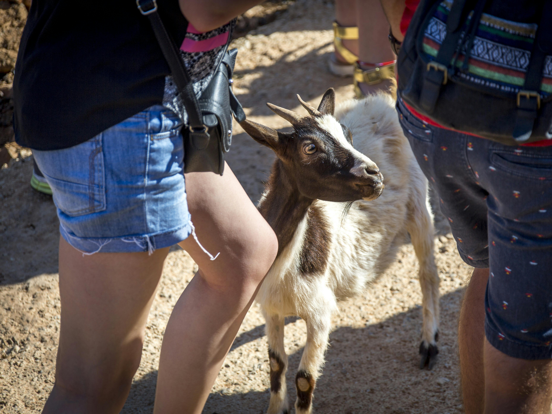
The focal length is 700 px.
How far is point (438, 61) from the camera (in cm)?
91.3
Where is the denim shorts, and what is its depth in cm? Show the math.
Position in the image: (121, 185)
Edge pixels: (61, 225), (182, 147)
Apparent size = √((182 - 61)² + (225 - 147)²) = 144 px
Physical size ≈ 20.0 cm
Depth = focal length × physical size / apparent size = 700 × 20.0 / 144 = 97.2 cm
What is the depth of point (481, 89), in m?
0.91
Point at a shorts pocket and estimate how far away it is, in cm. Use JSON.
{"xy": [539, 164], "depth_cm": 93.3}
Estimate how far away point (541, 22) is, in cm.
87.7
